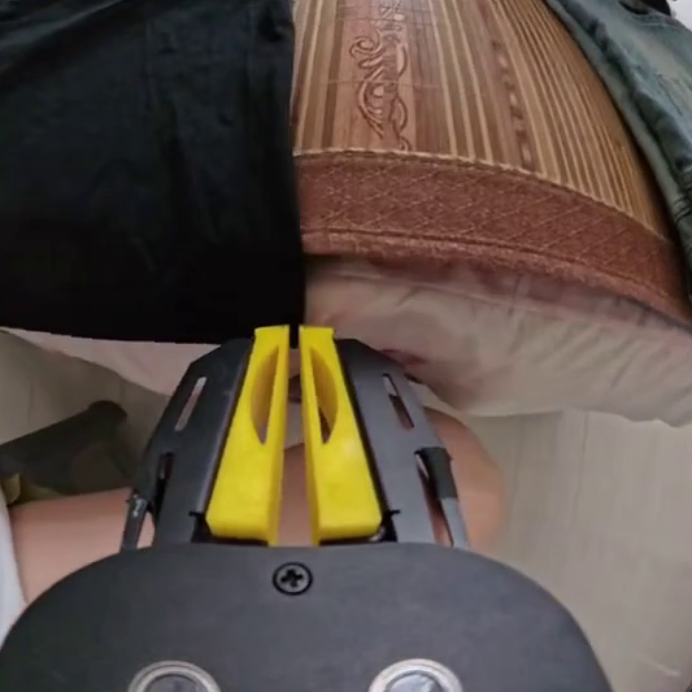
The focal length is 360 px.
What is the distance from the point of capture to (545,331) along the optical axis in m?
0.264

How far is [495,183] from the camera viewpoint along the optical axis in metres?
0.205

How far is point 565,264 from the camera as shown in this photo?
0.682ft

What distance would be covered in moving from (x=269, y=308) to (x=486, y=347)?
6.40 inches

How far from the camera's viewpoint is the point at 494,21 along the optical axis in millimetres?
239

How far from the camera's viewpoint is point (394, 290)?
230mm

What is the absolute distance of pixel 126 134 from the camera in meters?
0.206

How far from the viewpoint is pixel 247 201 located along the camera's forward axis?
8.30 inches

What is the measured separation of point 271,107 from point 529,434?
1.071 m

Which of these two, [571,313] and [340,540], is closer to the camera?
[340,540]

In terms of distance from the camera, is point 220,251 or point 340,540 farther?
point 220,251

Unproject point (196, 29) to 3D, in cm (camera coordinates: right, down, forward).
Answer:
(-12.4, -27.7, 22.4)

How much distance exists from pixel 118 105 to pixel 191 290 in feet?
0.545

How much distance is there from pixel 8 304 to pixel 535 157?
1.352ft

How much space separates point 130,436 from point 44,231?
0.777 m

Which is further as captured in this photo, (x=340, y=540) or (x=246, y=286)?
(x=246, y=286)

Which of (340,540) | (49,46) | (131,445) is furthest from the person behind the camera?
(131,445)

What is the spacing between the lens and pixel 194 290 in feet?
0.723

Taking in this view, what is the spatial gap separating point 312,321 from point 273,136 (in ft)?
0.417

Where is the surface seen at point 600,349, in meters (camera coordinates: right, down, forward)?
(0.224, 0.011, 0.285)

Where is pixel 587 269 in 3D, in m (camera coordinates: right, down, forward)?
(0.161, -0.044, 0.212)

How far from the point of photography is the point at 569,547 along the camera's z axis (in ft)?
3.161

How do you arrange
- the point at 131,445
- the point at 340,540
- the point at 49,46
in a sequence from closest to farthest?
the point at 340,540, the point at 49,46, the point at 131,445
